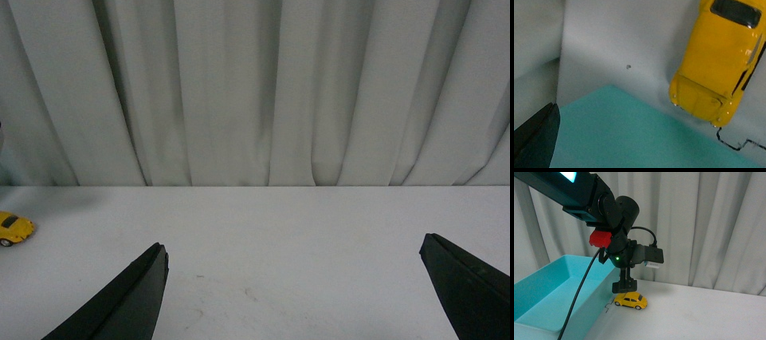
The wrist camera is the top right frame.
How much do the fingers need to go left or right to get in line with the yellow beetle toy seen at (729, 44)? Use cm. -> 4.0 centimetres to the right
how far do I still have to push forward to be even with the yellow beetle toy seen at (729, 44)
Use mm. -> 48 millimetres
